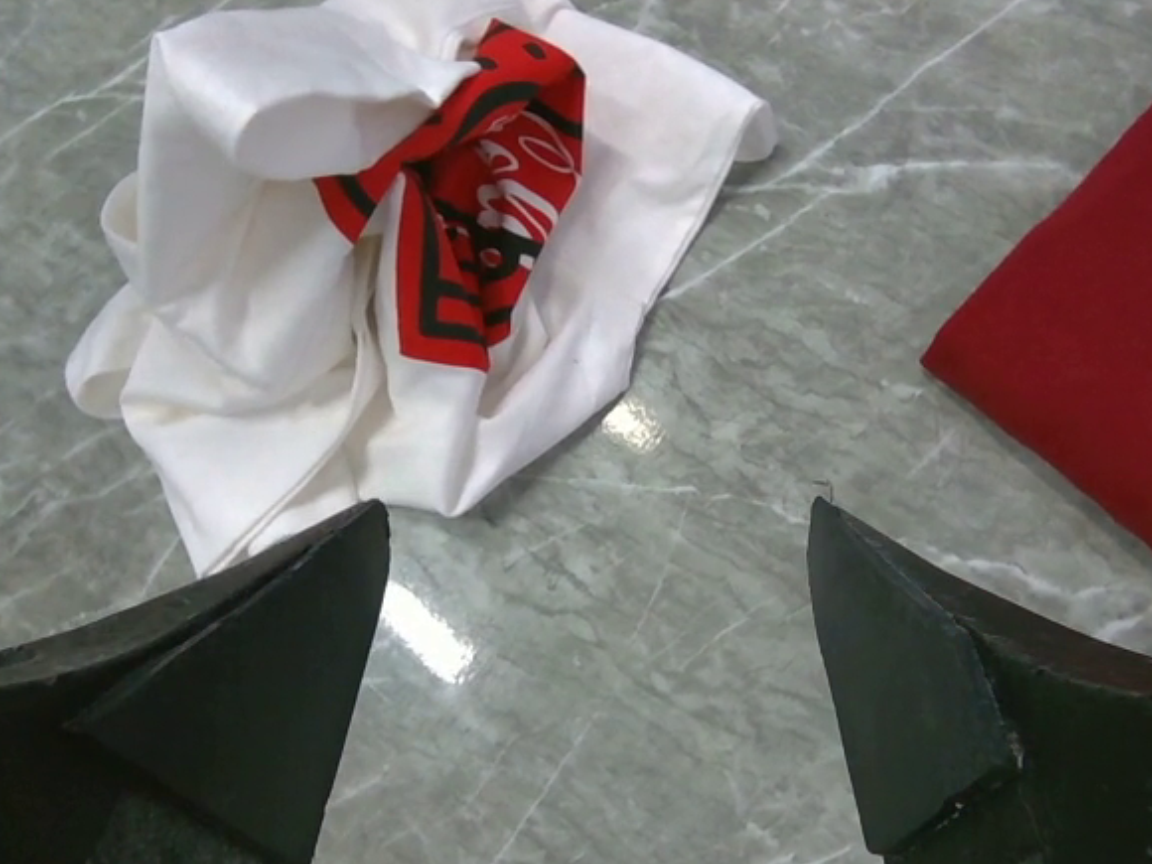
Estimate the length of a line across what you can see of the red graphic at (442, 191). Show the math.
Real size ≈ 12.0 cm
Edges: (397, 290), (516, 30)
Size in the image = √((516 − 397)² + (290 − 30)²) = 286 px
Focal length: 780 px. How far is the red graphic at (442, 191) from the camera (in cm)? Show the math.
Distance from the camera = focal length × real size / size in the image = 780 × 12.0 / 286 = 32.7 cm
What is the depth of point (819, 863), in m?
0.296
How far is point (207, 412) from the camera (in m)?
0.347
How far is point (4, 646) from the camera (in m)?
0.363
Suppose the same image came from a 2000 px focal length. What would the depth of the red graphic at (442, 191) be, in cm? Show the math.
Distance from the camera = focal length × real size / size in the image = 2000 × 12.0 / 286 = 83.9 cm
